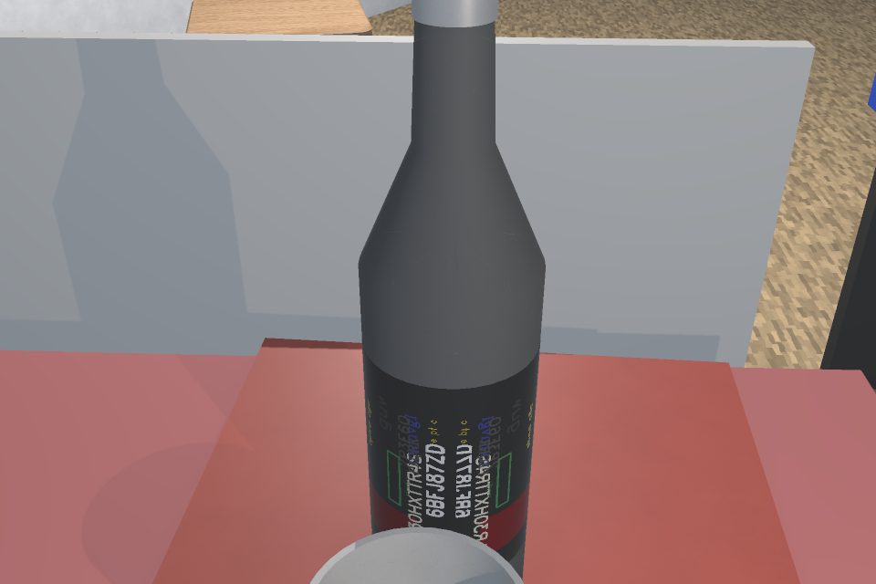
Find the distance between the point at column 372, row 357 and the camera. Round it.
approximately 36 centimeters
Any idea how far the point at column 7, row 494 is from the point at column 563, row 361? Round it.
approximately 36 centimeters
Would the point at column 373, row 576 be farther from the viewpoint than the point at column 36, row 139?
no
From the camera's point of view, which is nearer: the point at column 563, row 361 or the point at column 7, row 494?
the point at column 7, row 494
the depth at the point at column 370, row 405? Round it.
approximately 38 centimeters
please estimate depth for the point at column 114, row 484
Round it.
approximately 52 centimeters
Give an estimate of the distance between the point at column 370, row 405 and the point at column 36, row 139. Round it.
approximately 58 centimeters
